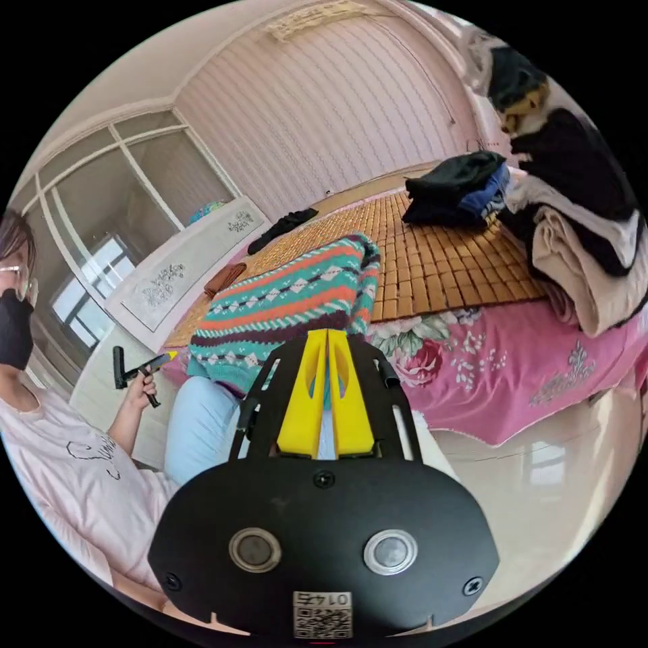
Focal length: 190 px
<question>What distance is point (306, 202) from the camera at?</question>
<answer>183.1 cm or so.</answer>
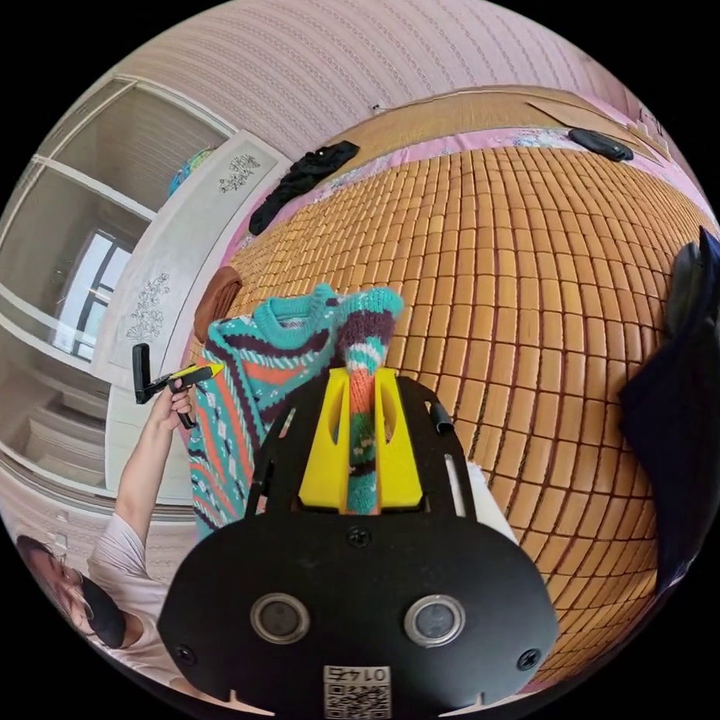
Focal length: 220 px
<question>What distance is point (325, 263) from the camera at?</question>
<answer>39.5 cm or so.</answer>
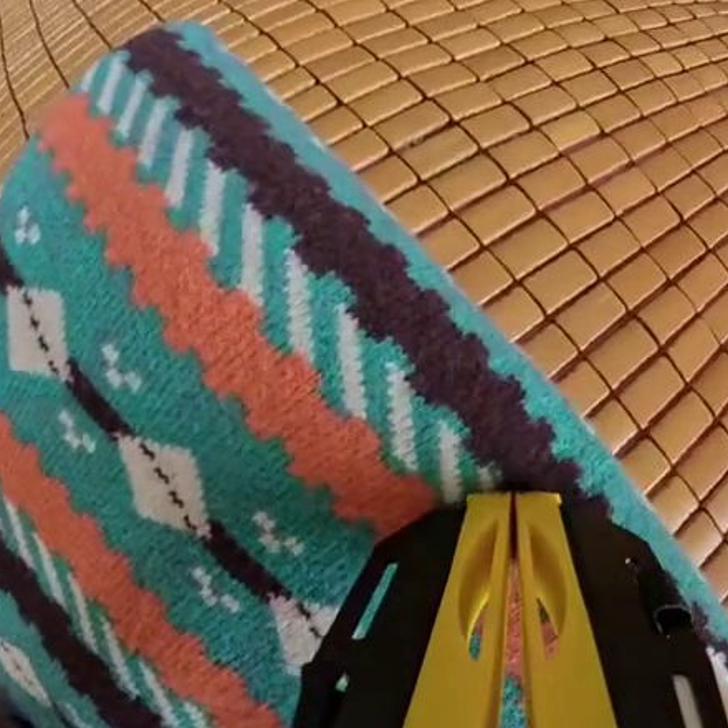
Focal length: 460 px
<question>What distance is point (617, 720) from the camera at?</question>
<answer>4.5 cm or so.</answer>
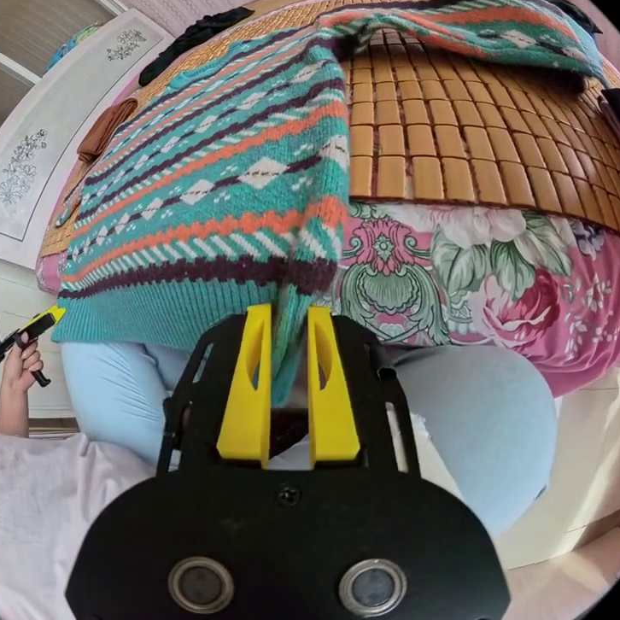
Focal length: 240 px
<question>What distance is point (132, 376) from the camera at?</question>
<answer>32.1 cm or so.</answer>
